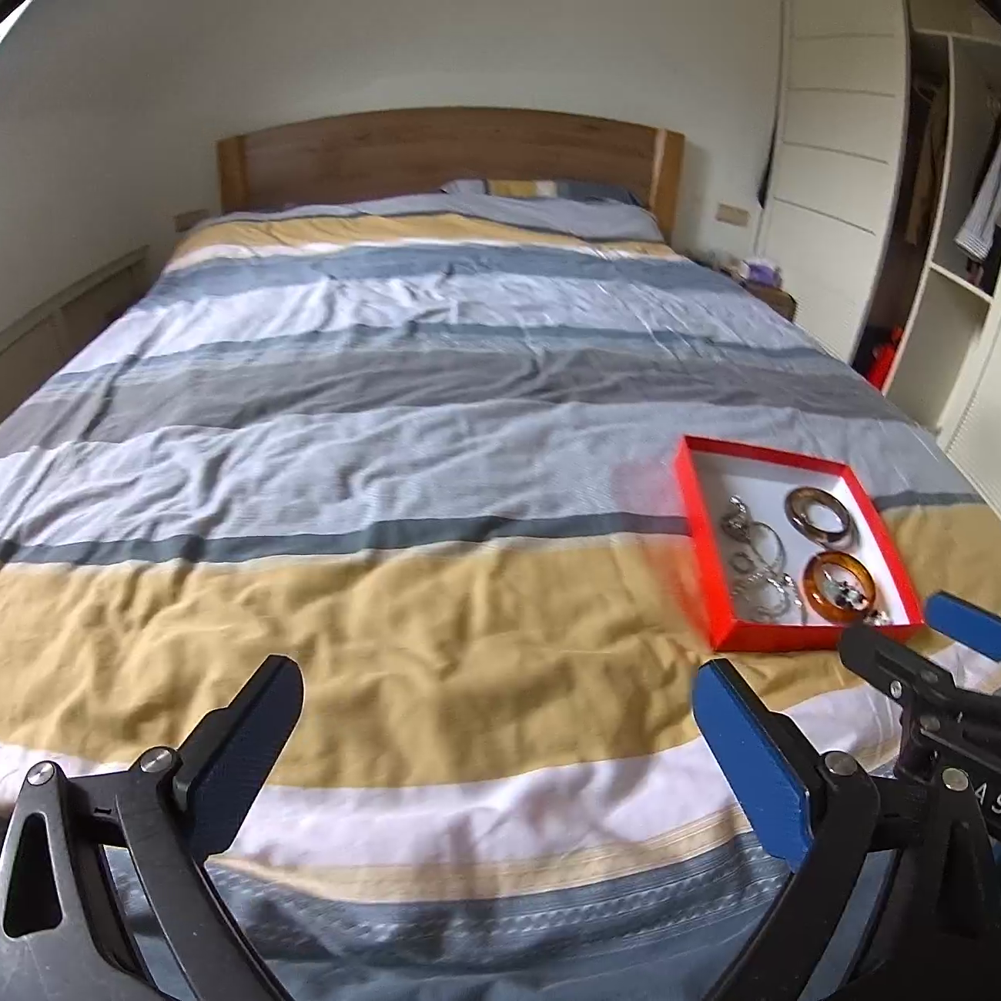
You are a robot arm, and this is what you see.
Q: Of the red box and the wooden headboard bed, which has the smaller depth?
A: The red box.
